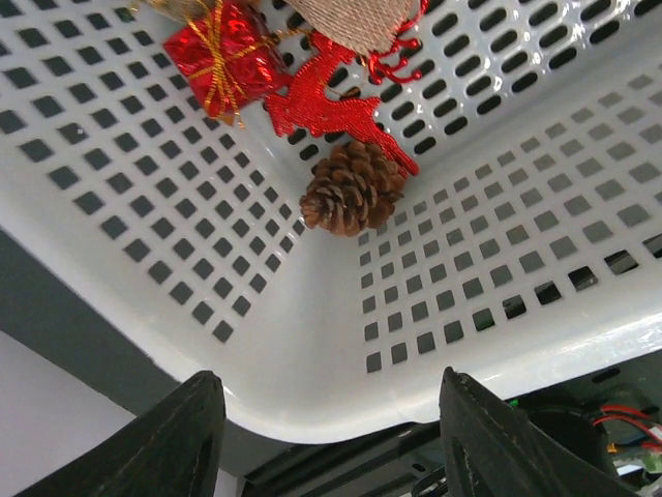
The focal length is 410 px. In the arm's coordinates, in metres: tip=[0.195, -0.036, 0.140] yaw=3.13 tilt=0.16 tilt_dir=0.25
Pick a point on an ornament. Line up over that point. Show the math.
Ornament: at (306, 108)
Where the gripper would land: (371, 225)
Offset right in the picture ≈ -0.033 m
Offset up in the picture ≈ 0.046 m
Picture right, in the arm's axes = (cos(yaw), sin(yaw)) = (cos(3.13), sin(3.13)) = (-1.000, 0.012)
Picture up, in the arm's axes = (-sin(yaw), cos(yaw)) = (-0.012, -1.000)
Move = offset right × picture right + offset up × picture up = -0.033 × (-1.000, 0.012) + 0.046 × (-0.012, -1.000) = (0.032, -0.046) m
Target = tip + move = (0.195, -0.036) + (0.032, -0.046) = (0.227, -0.082) m
Length of the move = √(0.032² + (-0.046)²) = 0.056 m
Lined up to begin with (within 0.02 m)? 0.056 ≥ 0.02, so no
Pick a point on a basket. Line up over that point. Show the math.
Basket: at (511, 271)
Where the gripper would land: (371, 225)
Offset right in the picture ≈ 0.051 m
Offset up in the picture ≈ 0.004 m
Picture right, in the arm's axes = (cos(yaw), sin(yaw)) = (cos(3.13), sin(3.13)) = (-1.000, 0.012)
Picture up, in the arm's axes = (-sin(yaw), cos(yaw)) = (-0.012, -1.000)
Move = offset right × picture right + offset up × picture up = 0.051 × (-1.000, 0.012) + 0.004 × (-0.012, -1.000) = (-0.051, -0.003) m
Target = tip + move = (0.195, -0.036) + (-0.051, -0.003) = (0.144, -0.039) m
Length of the move = √((-0.051)² + (-0.003)²) = 0.051 m
Lined up to begin with (within 0.02 m)? 0.051 ≥ 0.02, so no
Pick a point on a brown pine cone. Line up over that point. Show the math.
Brown pine cone: at (355, 188)
Where the gripper would land: (371, 225)
Offset right in the picture ≈ -0.007 m
Offset up in the picture ≈ 0.017 m
Picture right, in the arm's axes = (cos(yaw), sin(yaw)) = (cos(3.13), sin(3.13)) = (-1.000, 0.012)
Picture up, in the arm's axes = (-sin(yaw), cos(yaw)) = (-0.012, -1.000)
Move = offset right × picture right + offset up × picture up = -0.007 × (-1.000, 0.012) + 0.017 × (-0.012, -1.000) = (0.007, -0.017) m
Target = tip + move = (0.195, -0.036) + (0.007, -0.017) = (0.202, -0.053) m
Length of the move = √(0.007² + (-0.017)²) = 0.018 m
Lined up to begin with (within 0.02 m)? 0.018 < 0.02, so yes
